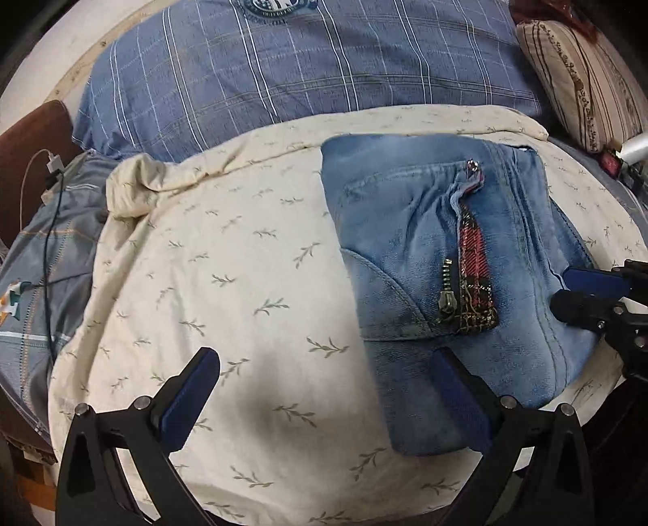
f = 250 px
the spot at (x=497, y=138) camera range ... 26.1 cm.
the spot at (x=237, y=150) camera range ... 36.4 cm.
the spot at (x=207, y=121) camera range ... 36.8 cm.
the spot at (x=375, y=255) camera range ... 13.4 cm.
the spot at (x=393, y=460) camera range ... 11.3 cm.
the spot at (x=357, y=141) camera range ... 18.7 cm.
